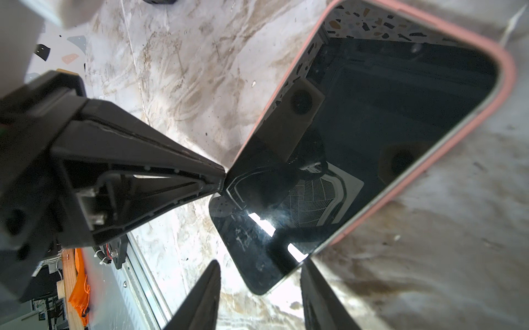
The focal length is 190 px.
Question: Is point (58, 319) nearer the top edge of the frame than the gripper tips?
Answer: No.

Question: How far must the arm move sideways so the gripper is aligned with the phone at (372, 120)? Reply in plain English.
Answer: Estimate: 5.1 cm to the right.

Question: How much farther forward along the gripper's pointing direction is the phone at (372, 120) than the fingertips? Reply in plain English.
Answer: 2.1 cm in the pointing direction.

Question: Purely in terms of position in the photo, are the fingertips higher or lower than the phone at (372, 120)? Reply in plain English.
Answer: In the photo, the fingertips appear lower than the phone at (372, 120).

